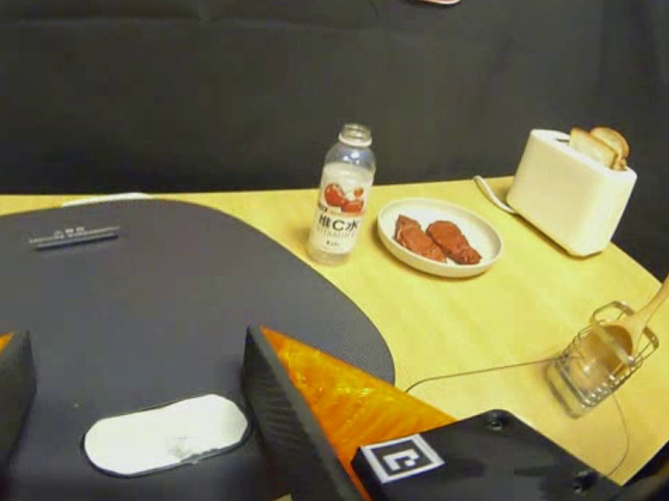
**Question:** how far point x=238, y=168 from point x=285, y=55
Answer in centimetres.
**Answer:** roughly 24.0 centimetres

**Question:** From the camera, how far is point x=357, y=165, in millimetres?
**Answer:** roughly 541 millimetres

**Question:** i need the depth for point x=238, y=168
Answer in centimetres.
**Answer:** roughly 77.6 centimetres

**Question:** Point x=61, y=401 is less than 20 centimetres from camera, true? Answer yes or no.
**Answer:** yes

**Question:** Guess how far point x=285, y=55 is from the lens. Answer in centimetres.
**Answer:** roughly 67.0 centimetres

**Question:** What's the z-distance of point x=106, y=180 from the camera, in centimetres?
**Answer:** roughly 69.7 centimetres

